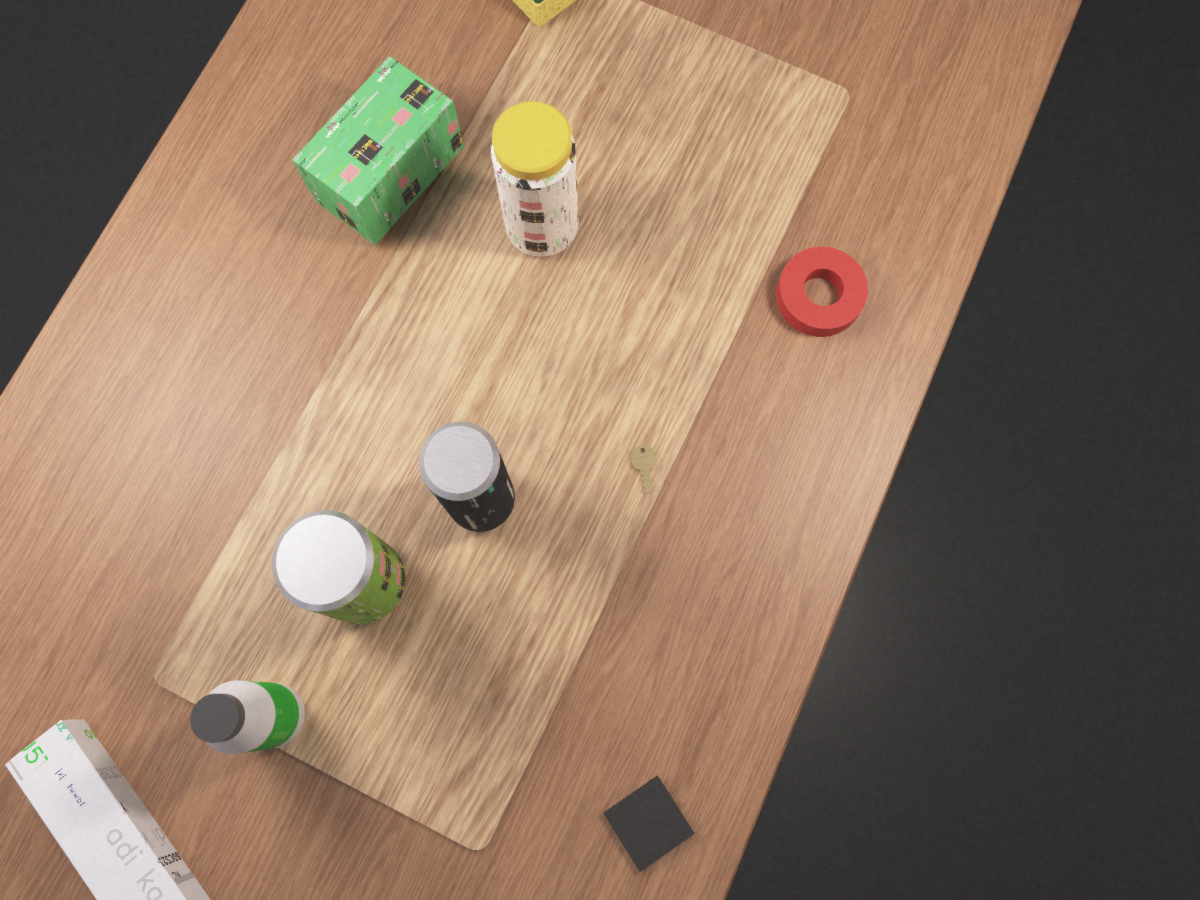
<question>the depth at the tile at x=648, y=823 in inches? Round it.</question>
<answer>29 inches</answer>
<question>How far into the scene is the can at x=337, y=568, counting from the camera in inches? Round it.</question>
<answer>26 inches</answer>
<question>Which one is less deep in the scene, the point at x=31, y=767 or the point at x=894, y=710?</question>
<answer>The point at x=31, y=767</answer>
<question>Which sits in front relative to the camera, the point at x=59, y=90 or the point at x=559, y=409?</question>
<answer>The point at x=559, y=409</answer>
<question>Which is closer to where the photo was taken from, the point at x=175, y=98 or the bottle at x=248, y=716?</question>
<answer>The bottle at x=248, y=716</answer>
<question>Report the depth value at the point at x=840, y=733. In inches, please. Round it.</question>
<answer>57 inches</answer>
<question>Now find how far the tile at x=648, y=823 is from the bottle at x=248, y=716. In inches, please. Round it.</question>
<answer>11 inches</answer>
